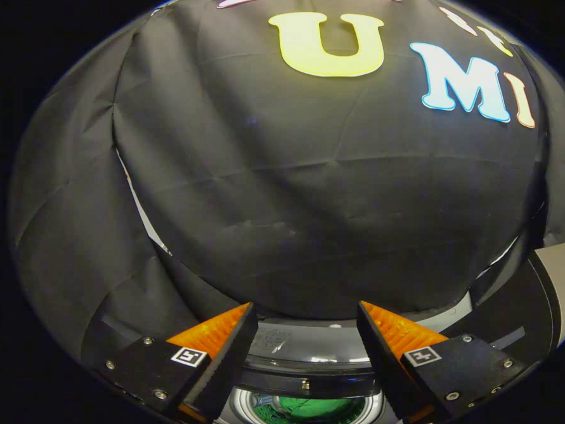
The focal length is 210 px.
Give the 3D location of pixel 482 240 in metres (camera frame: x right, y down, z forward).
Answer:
(0.838, 0.127, 0.560)

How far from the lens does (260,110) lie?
467 millimetres

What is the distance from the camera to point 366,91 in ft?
1.41

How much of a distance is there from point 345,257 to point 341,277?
0.11 metres

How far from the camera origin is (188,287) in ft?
2.09

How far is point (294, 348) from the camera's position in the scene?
259 mm

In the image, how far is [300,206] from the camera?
0.59 metres

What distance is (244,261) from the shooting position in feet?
2.19

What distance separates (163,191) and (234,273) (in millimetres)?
398

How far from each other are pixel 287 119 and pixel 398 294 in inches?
35.29

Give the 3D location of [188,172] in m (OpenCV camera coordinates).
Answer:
(-0.258, -0.124, 0.513)

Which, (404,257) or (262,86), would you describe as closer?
(262,86)

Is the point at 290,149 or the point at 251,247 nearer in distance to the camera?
the point at 290,149

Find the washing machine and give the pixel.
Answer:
(307, 350)

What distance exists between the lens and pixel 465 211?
0.52 metres

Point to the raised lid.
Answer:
(542, 304)

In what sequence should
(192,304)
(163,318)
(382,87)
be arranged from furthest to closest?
(192,304), (163,318), (382,87)

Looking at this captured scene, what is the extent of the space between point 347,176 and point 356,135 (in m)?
0.13

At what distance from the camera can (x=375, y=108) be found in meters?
0.45

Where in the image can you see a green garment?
[310,412]
